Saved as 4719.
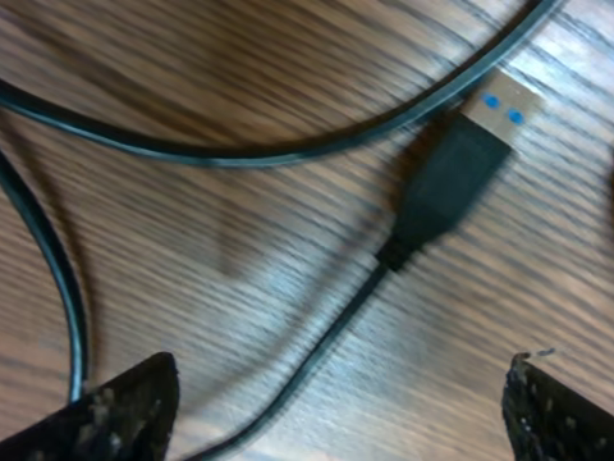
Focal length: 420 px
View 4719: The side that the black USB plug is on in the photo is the right.
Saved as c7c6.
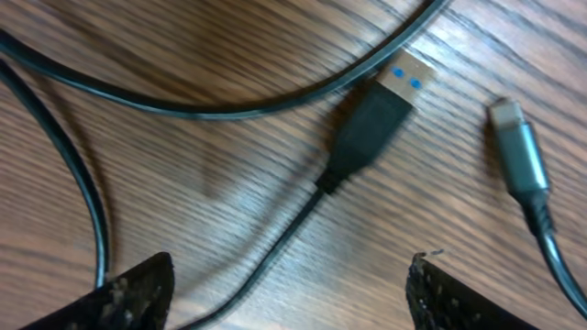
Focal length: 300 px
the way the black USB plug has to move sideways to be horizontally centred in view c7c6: left.
